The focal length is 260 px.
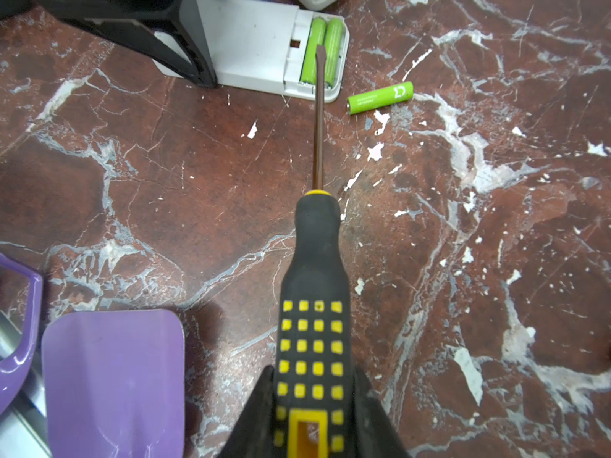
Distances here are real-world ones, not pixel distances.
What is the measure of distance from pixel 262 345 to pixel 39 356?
131 mm

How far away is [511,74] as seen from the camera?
0.582 ft

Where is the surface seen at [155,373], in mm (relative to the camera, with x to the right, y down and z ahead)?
(-79, 72, 137)

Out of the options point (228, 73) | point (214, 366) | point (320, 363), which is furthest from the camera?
point (228, 73)

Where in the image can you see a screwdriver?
[315, 317]

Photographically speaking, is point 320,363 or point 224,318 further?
point 224,318

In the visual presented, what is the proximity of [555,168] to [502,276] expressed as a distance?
0.252ft

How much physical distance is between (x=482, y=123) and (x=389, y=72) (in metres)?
0.071

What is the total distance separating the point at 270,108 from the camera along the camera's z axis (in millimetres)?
178

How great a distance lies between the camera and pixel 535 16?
18.6cm

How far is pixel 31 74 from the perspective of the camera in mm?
192

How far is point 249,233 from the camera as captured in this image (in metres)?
0.162

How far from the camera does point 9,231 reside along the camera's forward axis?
16.9 centimetres

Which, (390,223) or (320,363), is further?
(390,223)

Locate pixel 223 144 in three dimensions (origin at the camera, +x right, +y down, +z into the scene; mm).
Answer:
(-55, -53, 175)

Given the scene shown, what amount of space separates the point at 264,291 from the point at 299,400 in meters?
0.091

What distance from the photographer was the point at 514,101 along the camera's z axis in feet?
0.568

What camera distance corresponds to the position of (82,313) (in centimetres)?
13.5
